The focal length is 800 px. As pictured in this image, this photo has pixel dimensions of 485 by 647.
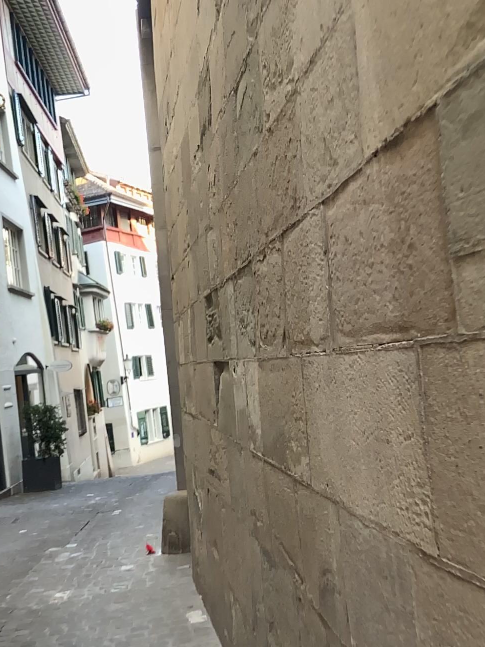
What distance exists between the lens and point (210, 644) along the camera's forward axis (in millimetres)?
3816

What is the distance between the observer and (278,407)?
83.0 inches

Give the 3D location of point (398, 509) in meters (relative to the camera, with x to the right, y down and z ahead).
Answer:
(0.24, 0.29, 1.25)

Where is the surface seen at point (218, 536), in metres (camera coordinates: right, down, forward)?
(-0.11, 0.97, 3.65)

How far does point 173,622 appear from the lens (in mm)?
4245

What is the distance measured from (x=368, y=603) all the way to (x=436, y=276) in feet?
2.26

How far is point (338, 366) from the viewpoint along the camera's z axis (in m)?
1.53

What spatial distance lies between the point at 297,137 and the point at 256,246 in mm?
584

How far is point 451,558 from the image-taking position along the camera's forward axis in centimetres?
108

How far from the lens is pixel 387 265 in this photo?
1239 millimetres

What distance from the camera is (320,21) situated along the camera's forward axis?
1499mm

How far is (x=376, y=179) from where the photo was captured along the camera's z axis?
1264 mm

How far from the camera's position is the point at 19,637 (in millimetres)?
4284

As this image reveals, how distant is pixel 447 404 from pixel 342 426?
489 millimetres

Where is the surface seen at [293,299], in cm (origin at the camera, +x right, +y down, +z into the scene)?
(12, -6, 186)
